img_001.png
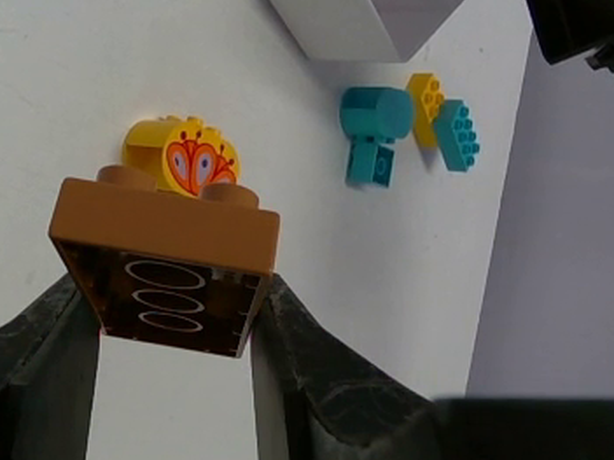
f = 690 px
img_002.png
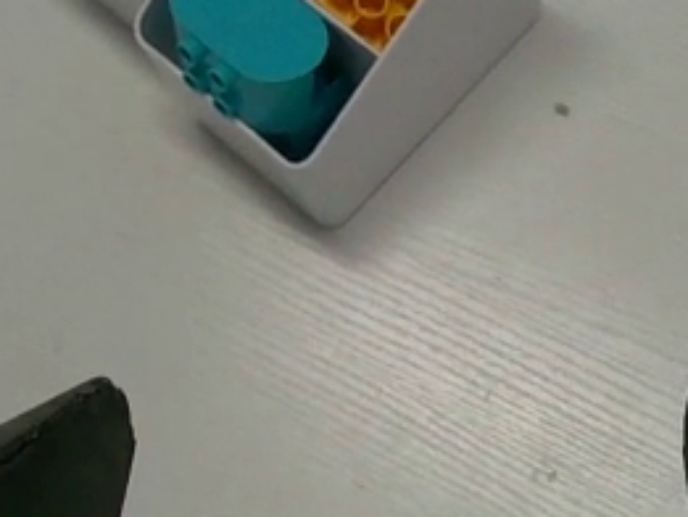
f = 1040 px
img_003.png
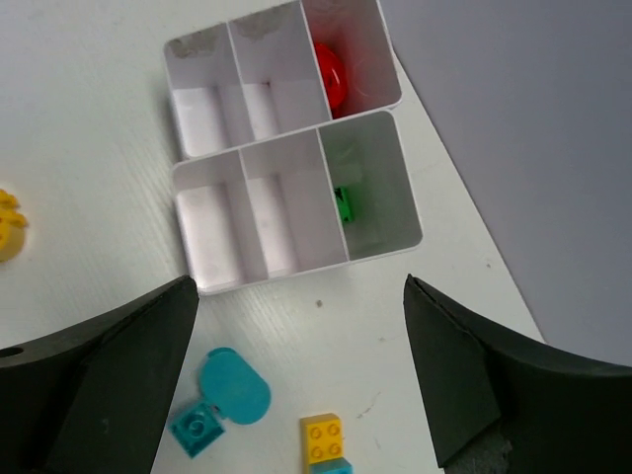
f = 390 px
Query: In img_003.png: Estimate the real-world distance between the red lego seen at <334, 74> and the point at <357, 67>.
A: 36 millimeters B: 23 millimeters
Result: B
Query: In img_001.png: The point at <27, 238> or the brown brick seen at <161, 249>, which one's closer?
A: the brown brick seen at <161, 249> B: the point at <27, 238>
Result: A
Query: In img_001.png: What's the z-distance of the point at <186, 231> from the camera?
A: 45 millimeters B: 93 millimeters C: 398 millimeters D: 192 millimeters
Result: B
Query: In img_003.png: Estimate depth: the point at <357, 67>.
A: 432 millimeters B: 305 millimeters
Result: B
